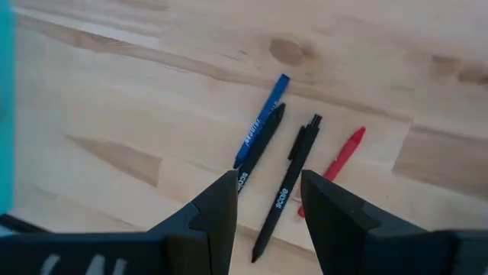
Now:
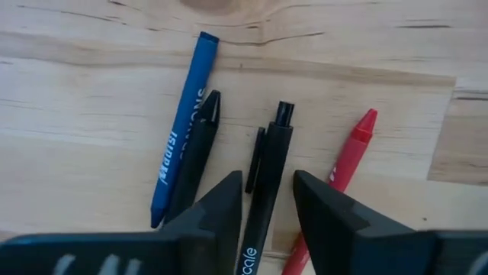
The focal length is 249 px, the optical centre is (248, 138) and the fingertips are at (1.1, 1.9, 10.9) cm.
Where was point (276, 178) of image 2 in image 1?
[305, 154]
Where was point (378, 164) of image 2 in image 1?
[363, 157]
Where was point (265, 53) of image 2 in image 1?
[312, 88]
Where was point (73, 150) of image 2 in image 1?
[203, 119]
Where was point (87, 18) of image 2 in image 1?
[227, 57]
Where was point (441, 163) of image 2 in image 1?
[400, 164]
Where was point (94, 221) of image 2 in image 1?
[204, 158]
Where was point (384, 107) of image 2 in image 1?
[370, 126]
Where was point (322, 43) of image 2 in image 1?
[342, 87]
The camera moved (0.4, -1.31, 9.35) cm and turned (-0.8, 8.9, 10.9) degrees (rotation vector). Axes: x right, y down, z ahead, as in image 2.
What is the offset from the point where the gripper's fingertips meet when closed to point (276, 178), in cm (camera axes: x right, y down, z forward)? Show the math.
In image 1: (305, 154)
Lens distortion: small
With the camera's turn undone = (305, 154) rotated by (0.8, -8.9, -10.9) degrees = (267, 143)
Shift in y = 143 - 178 = -35 px
Pixels from centre = 143 - 138 = 5 px
Depth = (focal length * move down - pixels from centre * move ahead) / shift = (249 * (-1.31) - 5 * 9.35) / (-35) = (-326.19 - 46.75) / (-35) = -372.94 / (-35) = 10.7 cm
Right of the camera = (x - centre x) * depth / focal length = (276 - 248) * 10.7 / 249 = 1.2 cm
Down from the camera = (y - centre y) * depth / focal length = (178 - 138) * 10.7 / 249 = 1.7 cm
From the fingertips = (right, down, depth) - fingertips = (1.2, 1.7, 10.7) - (1.1, 1.9, 10.9) = (0.1, -0.2, -0.2) cm
Between the fingers? yes
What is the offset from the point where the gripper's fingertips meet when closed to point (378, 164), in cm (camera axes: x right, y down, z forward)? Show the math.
In image 1: (363, 157)
Lens distortion: small
With the camera's turn undone = (363, 157) rotated by (0.8, -8.9, -10.9) degrees = (320, 135)
Shift in x = 320 - 378 = -58 px
Pixels from centre = 320 - 248 = 72 px
Depth = (focal length * move right - pixels from centre * move ahead) / shift = (249 * 0.4 - 72 * 9.35) / (-58) = (99.6 - 673.2) / (-58) = -573.6 / (-58) = 9.9 cm
Right of the camera = (x - centre x) * depth / focal length = (378 - 248) * 9.9 / 249 = 5.2 cm
Down from the camera = (y - centre y) * depth / focal length = (164 - 138) * 9.9 / 249 = 1.0 cm
From the fingertips = (right, down, depth) - fingertips = (5.2, 1.0, 9.9) - (1.1, 1.9, 10.9) = (4.1, -0.9, -1.0) cm
Between the fingers? maybe
